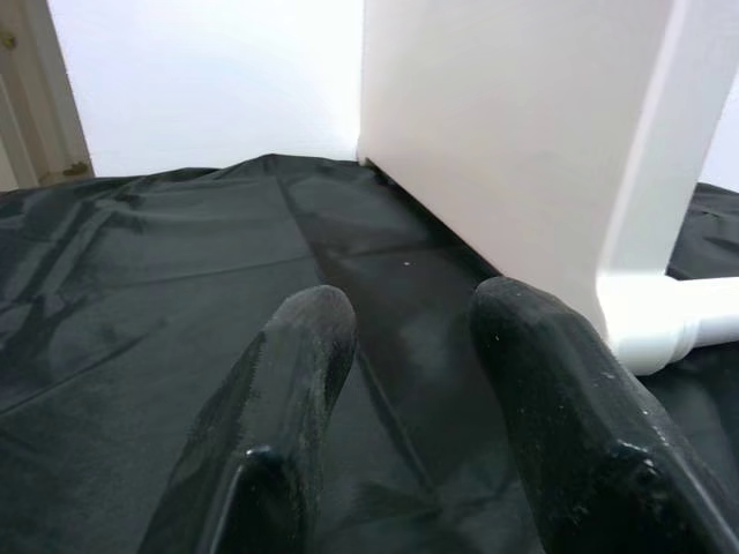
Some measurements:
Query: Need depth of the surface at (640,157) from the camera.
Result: About 18.5 cm.
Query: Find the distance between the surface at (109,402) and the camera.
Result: Close to 22.8 cm.
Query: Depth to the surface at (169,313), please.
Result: About 29.8 cm.
